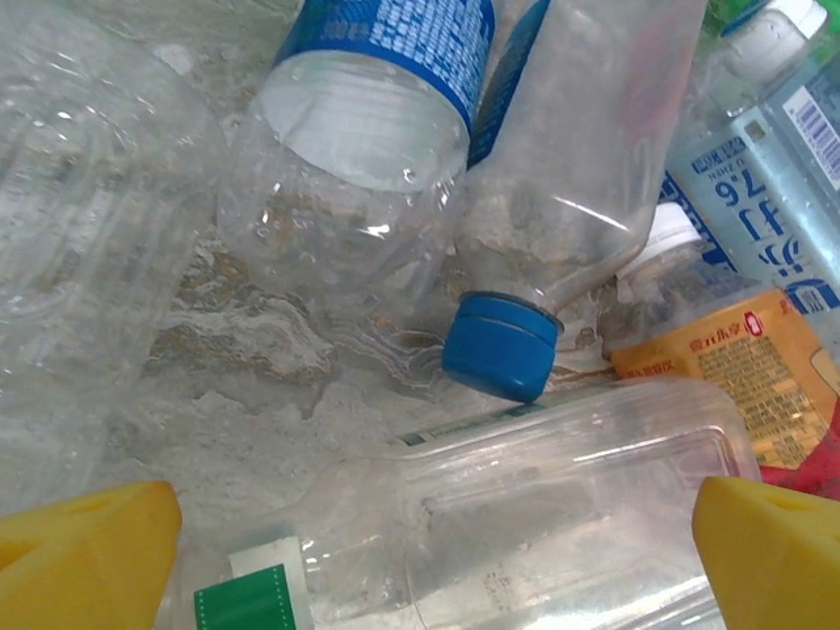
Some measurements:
[request] After turning the picture upside down, would the white cap near [672, 230] end up nearer the top edge than the blue cap near [500, 347]?
[reply] no
[request] Is nudging the white cap near [672, 230] to the left in the camera frame the way to close the gap between it and the gripper?
[reply] yes
[request] If y grows downward from the top of the photo, does the blue cap near [500, 347] have a bigger y than the white cap near [672, 230]?
[reply] yes
[request] Slicing the image top to bottom at a point between the white cap near [672, 230] and the blue cap near [500, 347], would the blue cap near [500, 347] be in the right or left half?
[reply] left
